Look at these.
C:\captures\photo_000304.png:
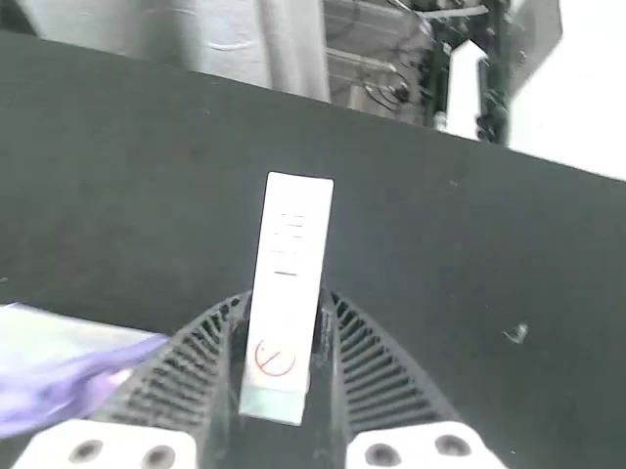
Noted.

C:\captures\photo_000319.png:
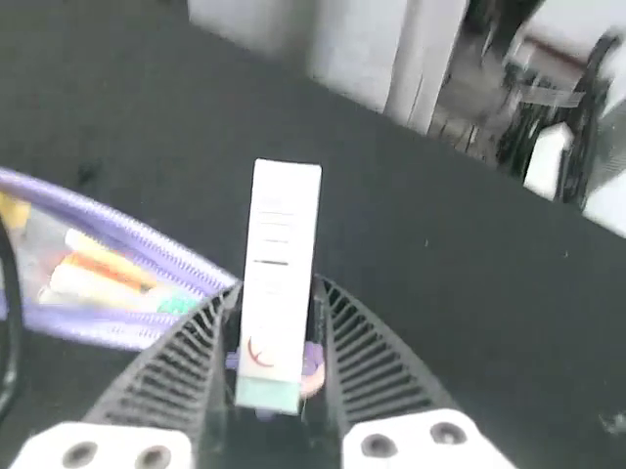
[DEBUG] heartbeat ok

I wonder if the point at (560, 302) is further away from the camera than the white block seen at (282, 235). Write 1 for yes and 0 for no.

1

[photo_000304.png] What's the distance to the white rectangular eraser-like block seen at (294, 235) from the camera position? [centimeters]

Somewhere near 12.1 centimetres.

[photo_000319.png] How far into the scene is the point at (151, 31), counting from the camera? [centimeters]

Maybe 42.6 centimetres.

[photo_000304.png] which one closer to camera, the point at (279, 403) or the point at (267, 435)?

Pretty sure it's the point at (279, 403).

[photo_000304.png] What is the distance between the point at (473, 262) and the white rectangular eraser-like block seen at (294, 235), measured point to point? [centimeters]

Somewhere around 28.6 centimetres.

